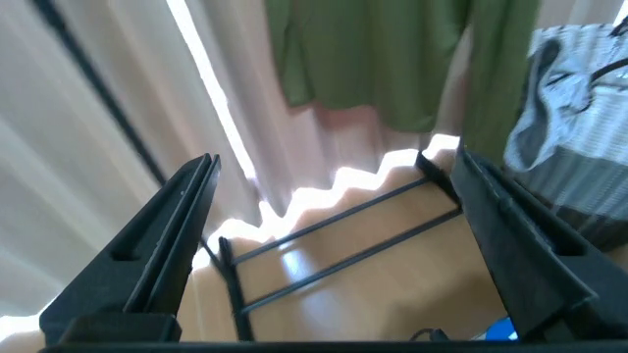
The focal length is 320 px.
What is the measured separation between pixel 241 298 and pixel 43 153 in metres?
0.596

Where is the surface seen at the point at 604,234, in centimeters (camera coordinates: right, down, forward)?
(70.8, 14.4, 75.9)

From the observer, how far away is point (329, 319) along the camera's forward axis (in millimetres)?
853

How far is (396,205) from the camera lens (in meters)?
1.062

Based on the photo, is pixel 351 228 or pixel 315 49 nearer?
pixel 315 49

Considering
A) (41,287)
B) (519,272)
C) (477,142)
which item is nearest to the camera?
(519,272)

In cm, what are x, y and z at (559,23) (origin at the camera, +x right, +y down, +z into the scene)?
(78.0, -47.3, 99.0)

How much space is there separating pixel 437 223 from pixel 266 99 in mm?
631

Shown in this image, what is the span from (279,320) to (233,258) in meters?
0.251

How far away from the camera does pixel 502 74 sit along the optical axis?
0.551 m

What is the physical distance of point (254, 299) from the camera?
36.66 inches

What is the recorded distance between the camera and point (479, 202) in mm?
161

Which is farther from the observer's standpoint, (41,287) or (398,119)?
(41,287)

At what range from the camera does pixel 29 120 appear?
610 mm

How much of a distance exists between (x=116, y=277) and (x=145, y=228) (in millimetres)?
27

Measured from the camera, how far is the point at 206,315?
93.7cm

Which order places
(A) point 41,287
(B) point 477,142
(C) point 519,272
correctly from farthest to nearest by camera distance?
(A) point 41,287 → (B) point 477,142 → (C) point 519,272

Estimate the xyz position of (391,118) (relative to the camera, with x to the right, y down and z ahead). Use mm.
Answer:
(178, -125, 698)

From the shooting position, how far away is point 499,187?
0.496ft

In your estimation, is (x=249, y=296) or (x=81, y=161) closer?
(x=81, y=161)

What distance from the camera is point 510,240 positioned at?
134mm

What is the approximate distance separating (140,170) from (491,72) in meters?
0.781

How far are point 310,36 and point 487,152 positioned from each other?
43.1 centimetres
